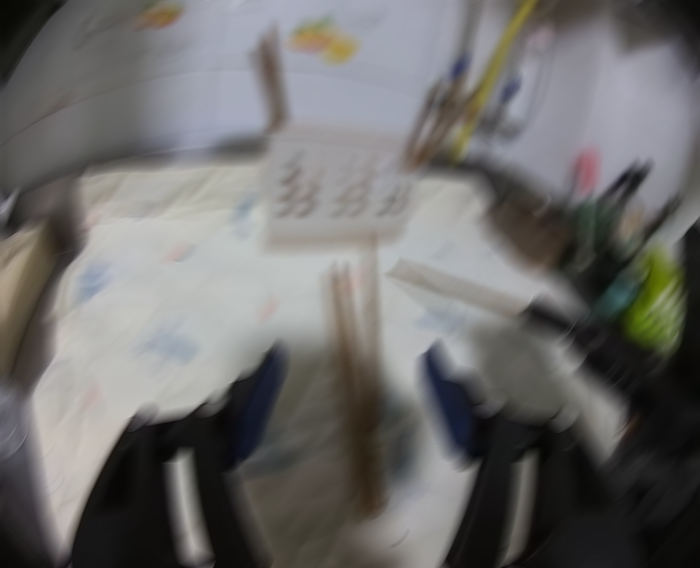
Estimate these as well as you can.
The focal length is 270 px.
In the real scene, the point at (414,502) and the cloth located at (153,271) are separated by 0.324 m, point to point.
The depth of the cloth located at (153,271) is 0.239 m.
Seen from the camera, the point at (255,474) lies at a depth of 0.131 m.
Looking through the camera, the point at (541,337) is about 0.272 m away.
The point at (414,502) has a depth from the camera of 0.131 m.
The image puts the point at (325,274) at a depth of 0.292 m.
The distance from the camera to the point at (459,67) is 0.323 m.
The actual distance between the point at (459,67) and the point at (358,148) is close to 0.298 m.
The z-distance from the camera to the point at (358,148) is 0.256 m.
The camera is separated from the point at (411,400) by 0.195 m.
